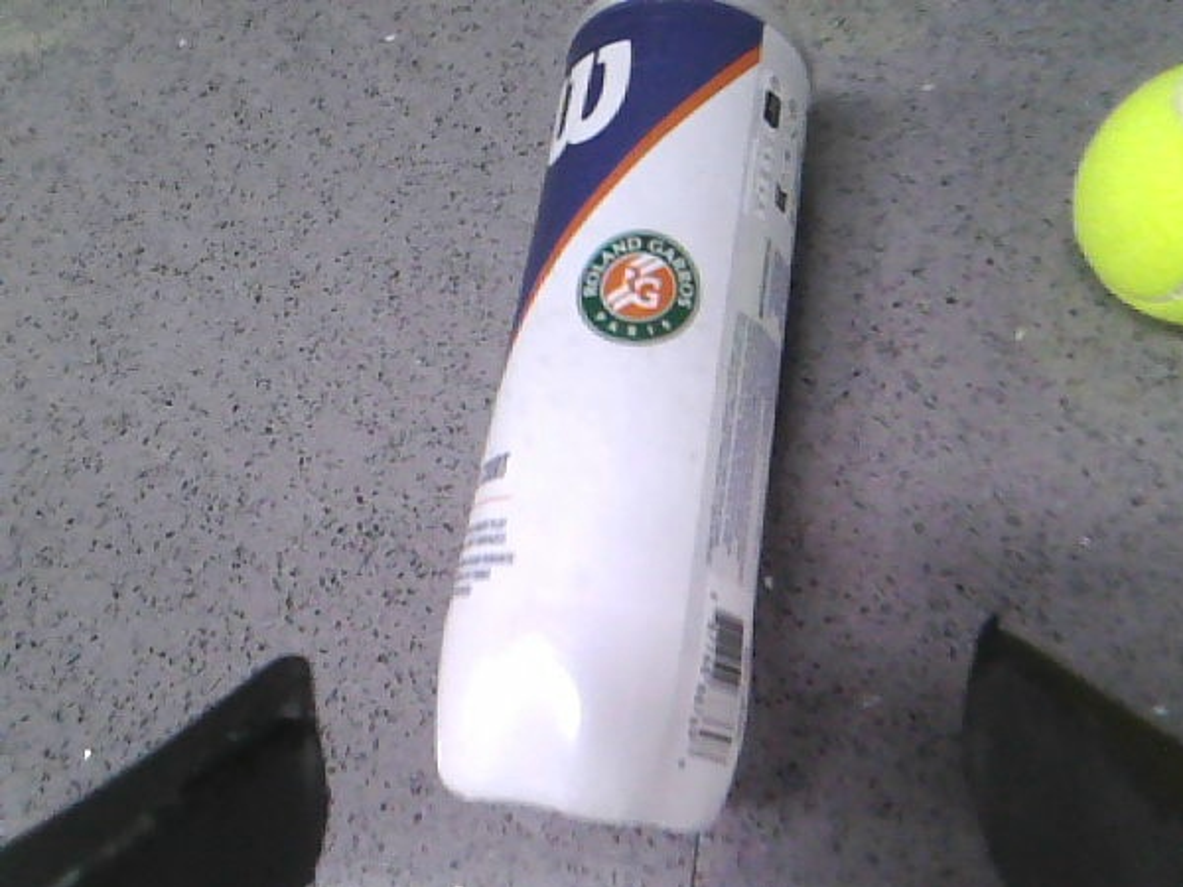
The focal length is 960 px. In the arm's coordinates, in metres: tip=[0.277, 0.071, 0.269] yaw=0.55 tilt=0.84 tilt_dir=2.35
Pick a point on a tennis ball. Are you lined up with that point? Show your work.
Tennis ball: at (1168, 188)
Going straight down, the gripper lands at: (787, 817)
Offset right in the image ~ 0.107 m
Offset up in the image ~ 0.128 m
Image right, in the arm's axes = (cos(yaw), sin(yaw)) = (cos(0.55), sin(0.55)) = (0.853, 0.523)
Image up, in the arm's axes = (-sin(yaw), cos(yaw)) = (-0.523, 0.853)
Move = offset right * image right + offset up * image up = 0.107 * (0.853, 0.523) + 0.128 * (-0.523, 0.853) = (0.024, 0.165) m
New position = tip + move = (0.277, 0.071) + (0.024, 0.165) = (0.301, 0.236) m
Length of the move = sqrt(0.024**2 + 0.165**2) = 0.167 m
Lined up (within 0.02 m)? 0.167 >= 0.02, so no
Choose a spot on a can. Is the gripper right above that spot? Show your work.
Can: at (598, 641)
Going straight down, the gripper lands at: (787, 817)
Offset right in the image ~ -0.025 m
Offset up in the image ~ 0.027 m
Image right, in the arm's axes = (cos(yaw), sin(yaw)) = (cos(0.55), sin(0.55)) = (0.853, 0.523)
Image up, in the arm's axes = (-sin(yaw), cos(yaw)) = (-0.523, 0.853)
Move = offset right * image right + offset up * image up = -0.025 * (0.853, 0.523) + 0.027 * (-0.523, 0.853) = (-0.035, 0.010) m
New position = tip + move = (0.277, 0.071) + (-0.035, 0.010) = (0.242, 0.081) m
Length of the move = sqrt((-0.035)**2 + 0.010**2) = 0.036 m
Lined up (within 0.02 m)? 0.036 >= 0.02, so no
